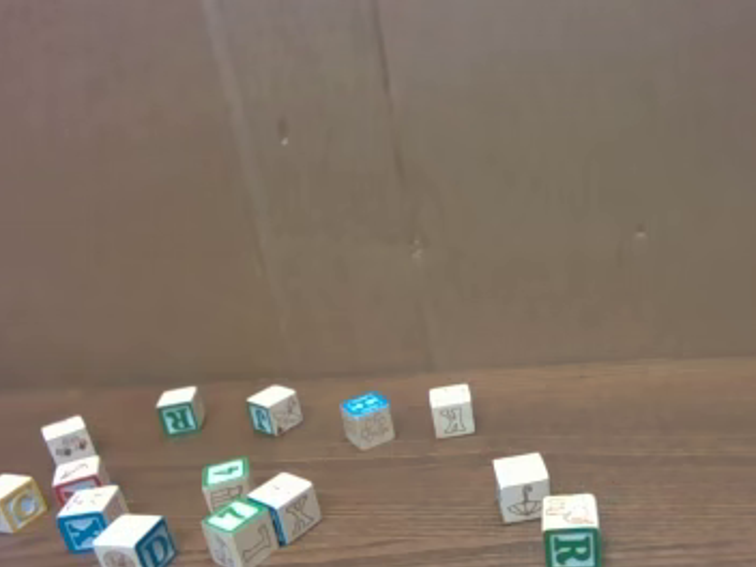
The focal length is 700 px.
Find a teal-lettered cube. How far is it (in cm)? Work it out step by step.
Location: (570, 512)
Edge pixels: (545, 536), (601, 531)
Size in the image = √((601 − 545)² + (536 − 531)²) = 56 px
Actual size ≈ 2.9 cm
Distance from the camera = focal length × actual size ÷ size in the image = 700 × 2.9 ÷ 56 = 36.2 cm
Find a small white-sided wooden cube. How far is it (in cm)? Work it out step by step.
Location: (522, 473)
Edge pixels: (518, 455), (528, 519)
Size in the image = √((528 − 518)² + (519 − 455)²) = 65 px
Actual size ≈ 3.9 cm
Distance from the camera = focal length × actual size ÷ size in the image = 700 × 3.9 ÷ 65 = 42.0 cm
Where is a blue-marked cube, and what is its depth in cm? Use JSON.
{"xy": [97, 505], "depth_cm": 45.3}
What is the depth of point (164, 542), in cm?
42.9
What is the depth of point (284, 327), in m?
0.678
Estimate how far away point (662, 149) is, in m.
0.549
